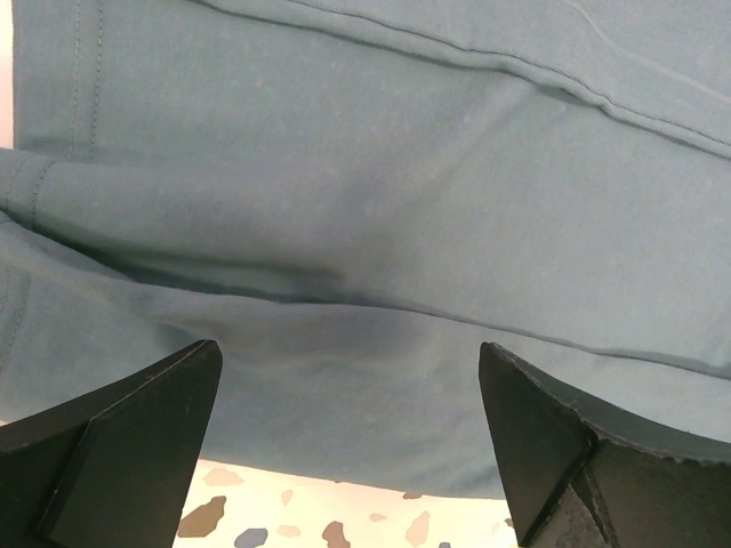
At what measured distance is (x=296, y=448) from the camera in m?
0.20

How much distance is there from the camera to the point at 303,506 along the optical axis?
0.686ft

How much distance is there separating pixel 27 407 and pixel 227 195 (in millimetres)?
113

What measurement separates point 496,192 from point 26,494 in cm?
18.2

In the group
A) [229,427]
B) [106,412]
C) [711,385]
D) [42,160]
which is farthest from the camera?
[711,385]

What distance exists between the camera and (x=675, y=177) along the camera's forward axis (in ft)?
0.71

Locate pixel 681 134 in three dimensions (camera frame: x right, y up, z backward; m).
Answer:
(0.147, 0.068, -0.210)

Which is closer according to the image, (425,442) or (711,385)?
(425,442)

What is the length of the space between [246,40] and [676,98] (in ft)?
0.63

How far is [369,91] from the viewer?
0.17 meters

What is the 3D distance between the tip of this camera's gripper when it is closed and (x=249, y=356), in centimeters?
5.3

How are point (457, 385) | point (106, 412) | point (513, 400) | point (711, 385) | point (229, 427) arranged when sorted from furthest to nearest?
point (711, 385)
point (457, 385)
point (229, 427)
point (513, 400)
point (106, 412)

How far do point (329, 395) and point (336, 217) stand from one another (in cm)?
7.9

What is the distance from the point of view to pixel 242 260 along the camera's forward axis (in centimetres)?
17.7

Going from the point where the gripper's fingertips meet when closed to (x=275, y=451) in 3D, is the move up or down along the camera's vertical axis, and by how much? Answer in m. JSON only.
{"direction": "down", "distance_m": 0.054}

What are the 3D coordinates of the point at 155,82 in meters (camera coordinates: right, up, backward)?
(-0.077, 0.069, -0.156)

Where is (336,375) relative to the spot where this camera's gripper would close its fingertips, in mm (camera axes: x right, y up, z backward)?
(-8, -19, -50)

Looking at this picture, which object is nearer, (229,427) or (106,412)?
(106,412)

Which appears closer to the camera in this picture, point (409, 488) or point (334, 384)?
point (334, 384)

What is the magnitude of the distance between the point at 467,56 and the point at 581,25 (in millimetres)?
55

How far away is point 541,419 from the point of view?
0.312 ft

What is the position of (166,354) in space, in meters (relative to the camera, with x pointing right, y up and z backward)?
(-0.081, -0.030, -0.173)

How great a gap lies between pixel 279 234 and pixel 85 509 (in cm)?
11.7

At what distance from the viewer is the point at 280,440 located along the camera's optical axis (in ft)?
0.65

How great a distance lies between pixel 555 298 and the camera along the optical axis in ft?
0.71

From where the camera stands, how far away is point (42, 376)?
170 mm

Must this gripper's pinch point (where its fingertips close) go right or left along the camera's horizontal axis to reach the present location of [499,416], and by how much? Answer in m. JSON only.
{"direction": "right", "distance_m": 0.044}
